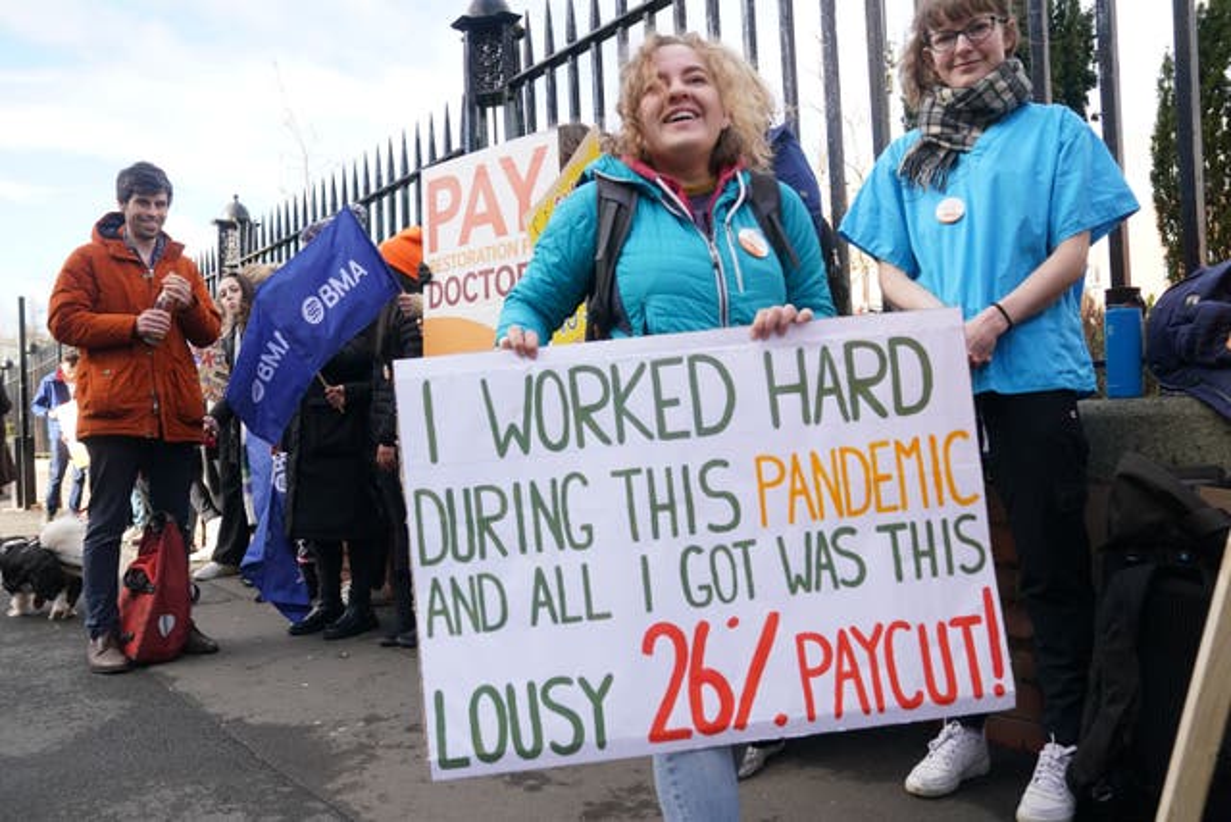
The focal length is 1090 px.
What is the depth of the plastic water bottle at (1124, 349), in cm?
304.1
